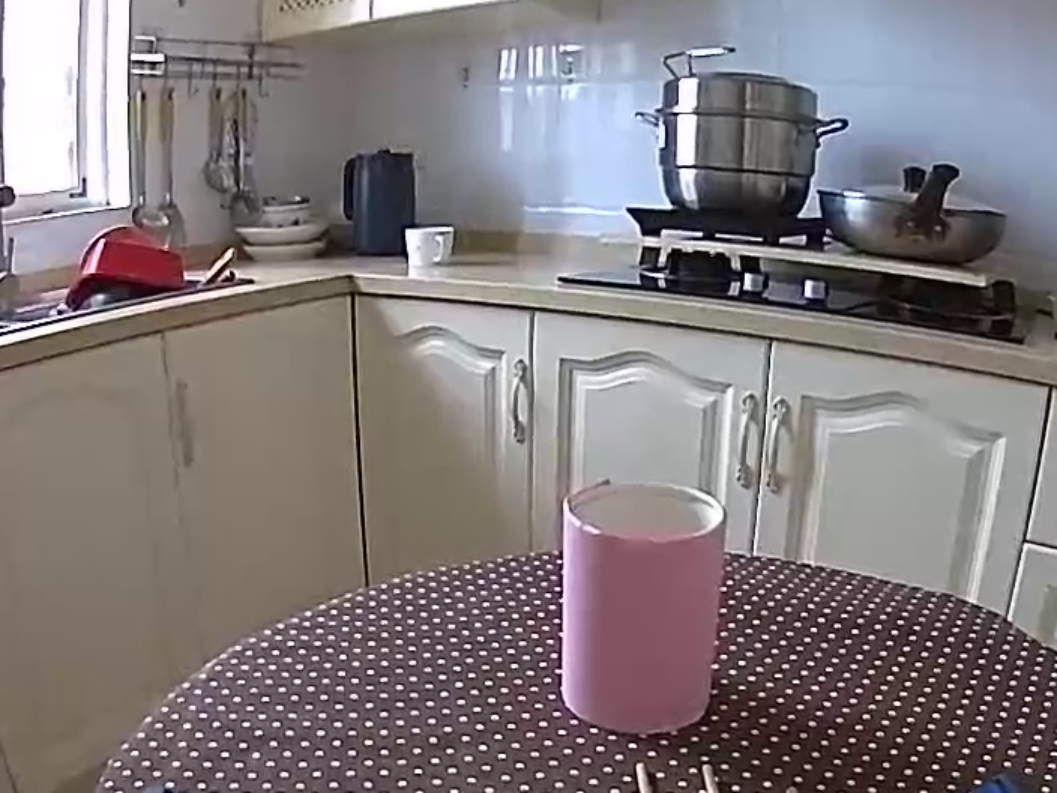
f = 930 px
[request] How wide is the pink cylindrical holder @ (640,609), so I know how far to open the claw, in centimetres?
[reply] Approximately 8.0 cm.
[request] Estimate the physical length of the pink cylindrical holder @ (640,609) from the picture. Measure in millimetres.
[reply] Looks like 134 mm.
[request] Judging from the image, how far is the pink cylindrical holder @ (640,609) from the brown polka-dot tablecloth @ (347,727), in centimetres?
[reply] My estimate is 16.7 cm.
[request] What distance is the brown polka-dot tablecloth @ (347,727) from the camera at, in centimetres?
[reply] It's about 47.0 cm away.
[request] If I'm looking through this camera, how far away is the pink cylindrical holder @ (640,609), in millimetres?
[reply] About 448 mm.
